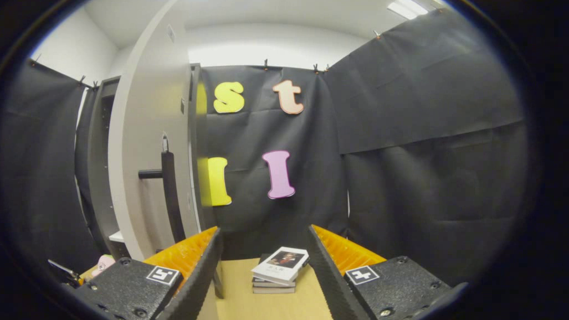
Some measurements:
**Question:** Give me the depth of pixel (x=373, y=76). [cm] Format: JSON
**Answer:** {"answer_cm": 71.4}

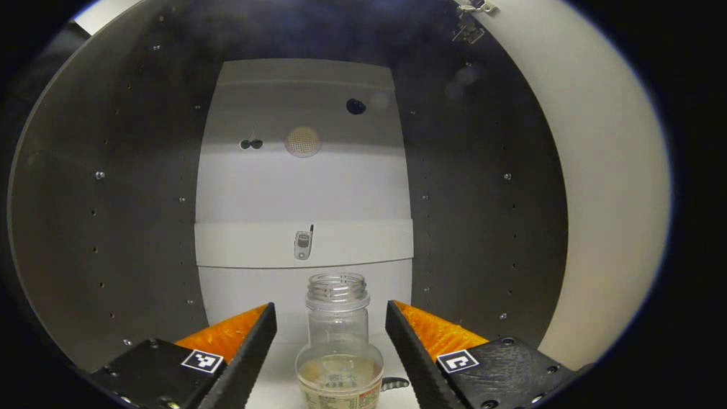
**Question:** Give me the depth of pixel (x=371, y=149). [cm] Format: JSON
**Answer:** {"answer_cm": 35.9}

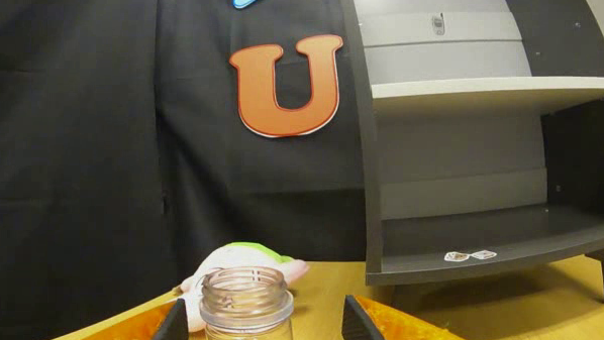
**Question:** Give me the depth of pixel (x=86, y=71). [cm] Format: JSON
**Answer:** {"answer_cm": 66.1}

